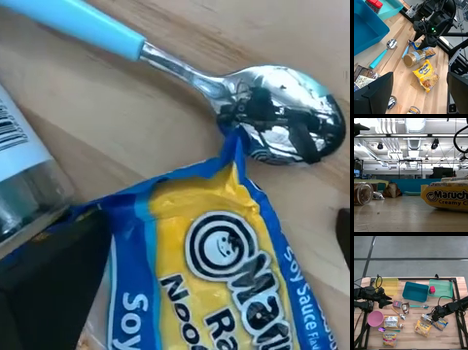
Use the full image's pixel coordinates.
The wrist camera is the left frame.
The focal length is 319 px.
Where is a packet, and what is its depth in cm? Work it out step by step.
Position in the image: (214, 262)
Edge pixels: (107, 319), (285, 239)
Size in the image = √((285 − 107)² + (319 − 239)²) = 195 px
Actual size ≈ 6.0 cm
Depth = focal length × actual size / size in the image = 319 × 6.0 / 195 = 9.8 cm
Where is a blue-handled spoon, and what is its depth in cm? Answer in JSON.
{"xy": [283, 102], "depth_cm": 9.4}
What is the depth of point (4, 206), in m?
0.09
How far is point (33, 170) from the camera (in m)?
0.10
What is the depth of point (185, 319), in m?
0.09
